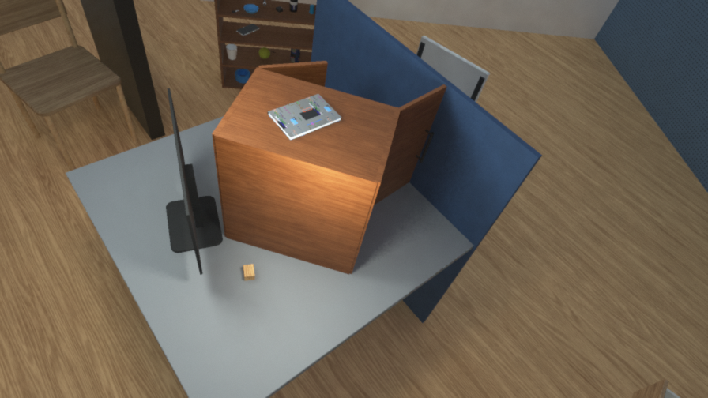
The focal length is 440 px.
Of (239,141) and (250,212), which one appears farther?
(250,212)

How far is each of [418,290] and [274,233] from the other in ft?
3.212

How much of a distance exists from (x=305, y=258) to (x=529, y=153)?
80.1 cm

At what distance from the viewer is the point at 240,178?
50.42 inches

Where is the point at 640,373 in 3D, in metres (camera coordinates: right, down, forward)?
(1.485, 0.904, 2.299)

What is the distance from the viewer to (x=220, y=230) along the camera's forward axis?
1.561m

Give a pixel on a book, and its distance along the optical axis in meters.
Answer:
(304, 116), 1.257 meters

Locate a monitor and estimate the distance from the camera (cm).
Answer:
(177, 211), 158.2 cm

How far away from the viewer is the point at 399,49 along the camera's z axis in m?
1.574

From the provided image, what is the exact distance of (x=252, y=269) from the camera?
146.6cm

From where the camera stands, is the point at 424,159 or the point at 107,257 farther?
the point at 107,257

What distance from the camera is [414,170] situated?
5.905 ft

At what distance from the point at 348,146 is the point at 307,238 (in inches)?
14.66

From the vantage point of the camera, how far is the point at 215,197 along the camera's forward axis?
5.431ft

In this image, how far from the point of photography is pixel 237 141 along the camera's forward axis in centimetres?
117.1

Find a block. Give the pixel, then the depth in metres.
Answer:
(249, 272), 1.457 metres

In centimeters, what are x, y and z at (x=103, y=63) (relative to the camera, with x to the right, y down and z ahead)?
(-137.6, -74.3, 243.1)

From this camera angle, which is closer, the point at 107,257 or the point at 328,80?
the point at 328,80

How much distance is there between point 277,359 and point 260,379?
0.241 ft

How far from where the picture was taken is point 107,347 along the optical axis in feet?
6.463
